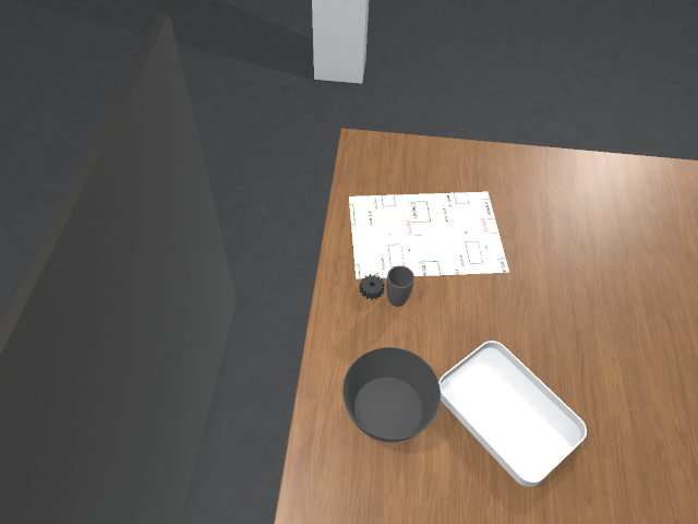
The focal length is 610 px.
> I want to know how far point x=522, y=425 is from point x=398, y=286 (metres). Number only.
0.324
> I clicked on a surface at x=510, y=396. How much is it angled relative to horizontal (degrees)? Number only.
0
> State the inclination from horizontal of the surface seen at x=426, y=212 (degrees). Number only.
0
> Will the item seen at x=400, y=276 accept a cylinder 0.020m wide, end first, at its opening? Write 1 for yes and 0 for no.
1
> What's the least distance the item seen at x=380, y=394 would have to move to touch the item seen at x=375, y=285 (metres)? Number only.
0.147
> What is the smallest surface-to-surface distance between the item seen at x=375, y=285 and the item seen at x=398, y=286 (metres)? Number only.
0.007
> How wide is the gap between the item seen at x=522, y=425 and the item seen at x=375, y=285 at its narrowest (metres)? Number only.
0.193
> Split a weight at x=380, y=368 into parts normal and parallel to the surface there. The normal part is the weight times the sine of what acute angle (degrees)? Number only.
18
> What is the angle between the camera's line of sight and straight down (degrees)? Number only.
36
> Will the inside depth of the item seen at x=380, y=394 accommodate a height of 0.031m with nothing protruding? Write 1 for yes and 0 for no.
1
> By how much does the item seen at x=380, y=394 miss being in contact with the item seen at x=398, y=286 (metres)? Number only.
0.118
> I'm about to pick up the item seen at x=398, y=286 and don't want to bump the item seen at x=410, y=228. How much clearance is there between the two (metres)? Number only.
0.031
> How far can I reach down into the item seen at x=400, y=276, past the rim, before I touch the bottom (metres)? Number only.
0.068
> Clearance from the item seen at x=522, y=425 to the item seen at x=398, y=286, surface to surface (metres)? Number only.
0.148
